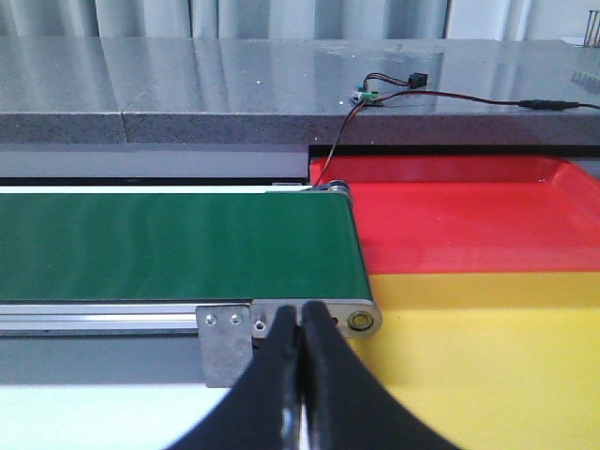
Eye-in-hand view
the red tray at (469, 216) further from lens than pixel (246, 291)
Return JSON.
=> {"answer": true}
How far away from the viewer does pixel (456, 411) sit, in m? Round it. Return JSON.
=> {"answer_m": 0.29}
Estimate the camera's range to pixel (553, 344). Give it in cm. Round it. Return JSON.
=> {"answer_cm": 34}
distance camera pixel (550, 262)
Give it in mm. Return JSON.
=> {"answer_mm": 441}
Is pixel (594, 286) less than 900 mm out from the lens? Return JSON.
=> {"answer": true}
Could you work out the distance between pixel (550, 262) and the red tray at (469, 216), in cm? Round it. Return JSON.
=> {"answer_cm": 10}
